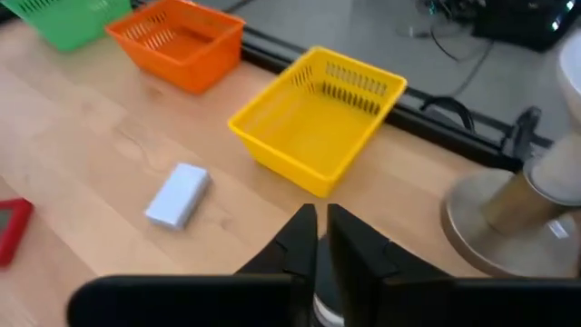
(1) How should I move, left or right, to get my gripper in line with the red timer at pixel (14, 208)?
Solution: left
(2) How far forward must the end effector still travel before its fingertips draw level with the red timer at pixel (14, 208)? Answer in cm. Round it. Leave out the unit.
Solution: 15
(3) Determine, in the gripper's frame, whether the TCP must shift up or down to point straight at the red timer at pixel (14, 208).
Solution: down
